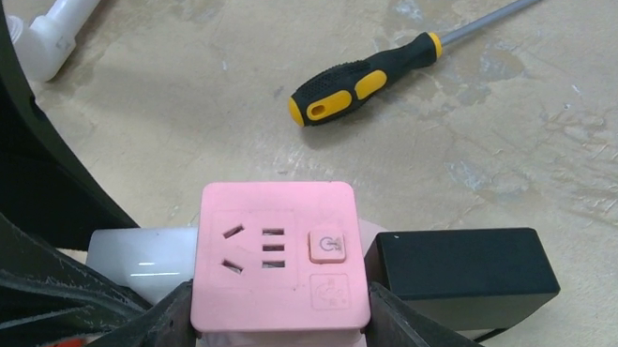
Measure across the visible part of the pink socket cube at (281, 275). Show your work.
Real size ~ 5.8 cm
Opposite edges: (194, 277), (365, 274)
Size in pixels = sqrt((365 - 194)**2 + (277 - 274)**2) = 171 px
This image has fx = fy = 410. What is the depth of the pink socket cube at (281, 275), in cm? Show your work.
Distance from the camera = focal length * real size / size in pixels = 410 * 5.8 / 171 = 13.9 cm
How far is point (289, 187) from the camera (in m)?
0.157
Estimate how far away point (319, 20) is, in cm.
30.0
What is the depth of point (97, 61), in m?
0.346
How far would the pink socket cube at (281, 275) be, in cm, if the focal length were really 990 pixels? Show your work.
Distance from the camera = focal length * real size / size in pixels = 990 * 5.8 / 171 = 33.6 cm
